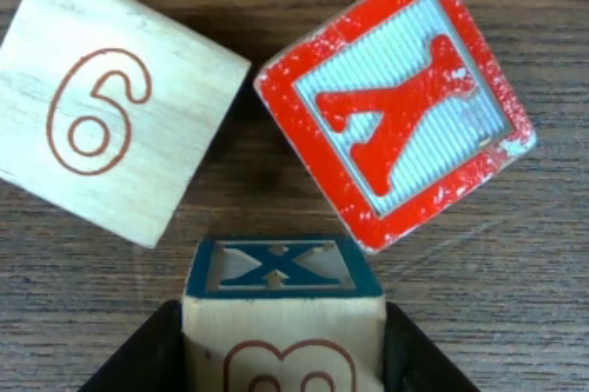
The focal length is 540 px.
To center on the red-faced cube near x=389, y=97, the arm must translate right.
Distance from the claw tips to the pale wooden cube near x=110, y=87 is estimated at 0.052m.
